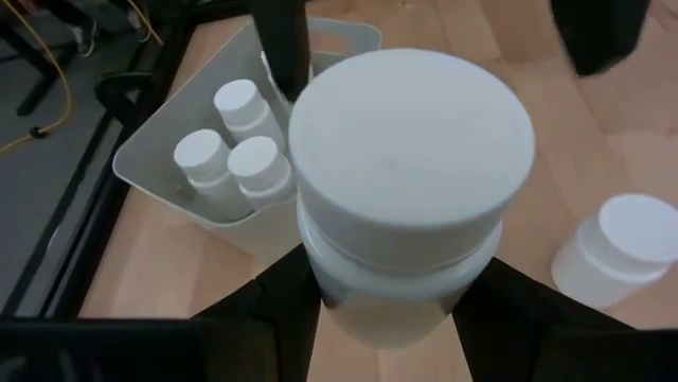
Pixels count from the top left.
Imagine sliding the white cap at pixel 201,150 to where the bottle at pixel 260,168 is: how far left/right, up/down and forward/back does it go, by the camera's axes? [centimeters] Count left and down and forward as positive.
-4.6, 1.4, -2.0
Is the white cap at pixel 201,150 less than 8 cm in width? (Y/N)
Y.
